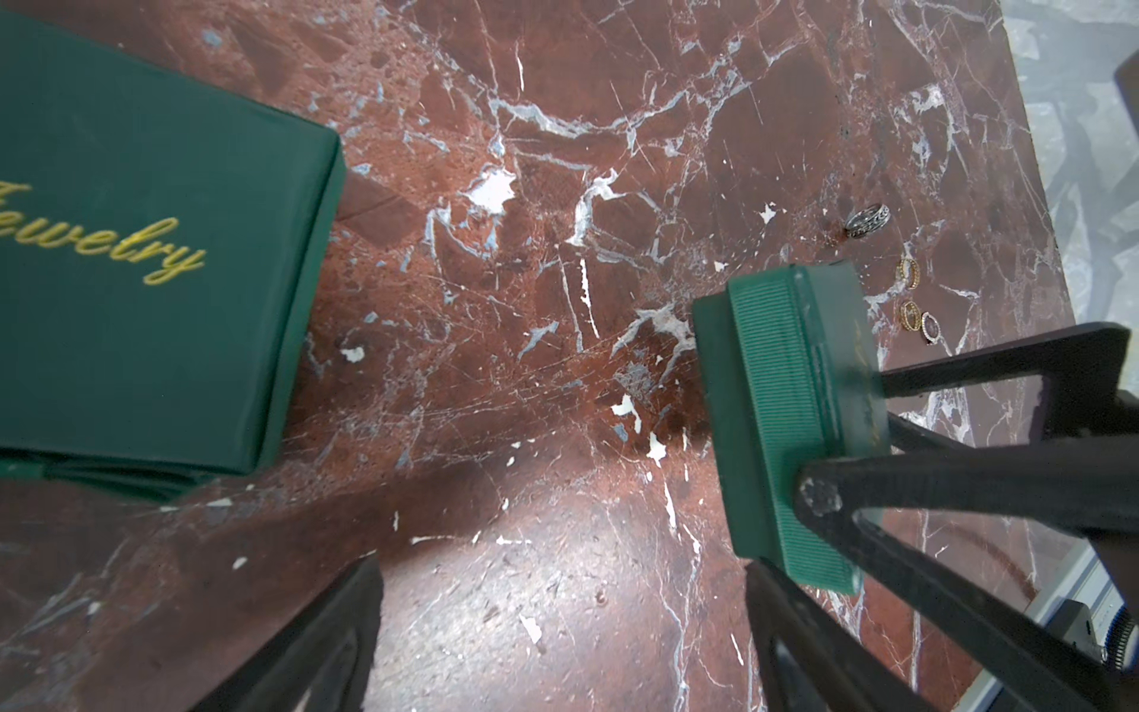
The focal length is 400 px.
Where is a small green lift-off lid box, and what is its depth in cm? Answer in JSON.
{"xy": [180, 186], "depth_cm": 9.1}
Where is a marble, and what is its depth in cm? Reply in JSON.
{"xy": [595, 156], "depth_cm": 18.1}
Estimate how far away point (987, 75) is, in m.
0.366
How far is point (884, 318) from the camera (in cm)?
26.3
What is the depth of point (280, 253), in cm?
9.8
